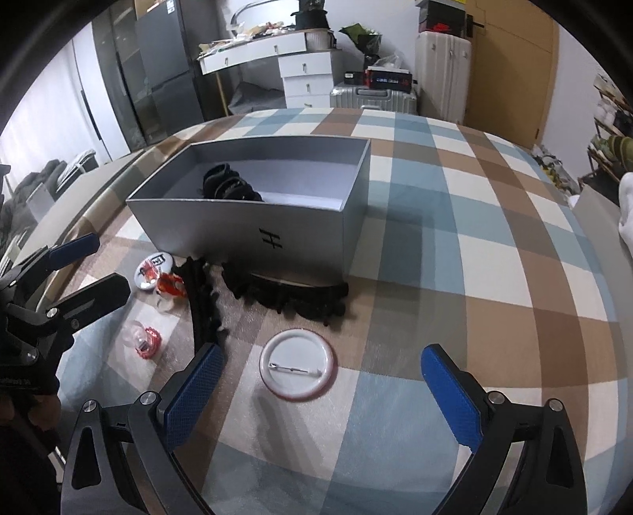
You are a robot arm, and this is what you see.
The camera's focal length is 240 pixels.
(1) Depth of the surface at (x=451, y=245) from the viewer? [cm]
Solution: 17.7
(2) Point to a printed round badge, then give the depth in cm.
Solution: (x=149, y=270), 17.4 centimetres
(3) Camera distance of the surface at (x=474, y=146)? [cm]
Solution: 30.6
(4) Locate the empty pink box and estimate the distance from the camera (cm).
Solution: empty pink box not found
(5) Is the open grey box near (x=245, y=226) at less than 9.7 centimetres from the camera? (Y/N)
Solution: N
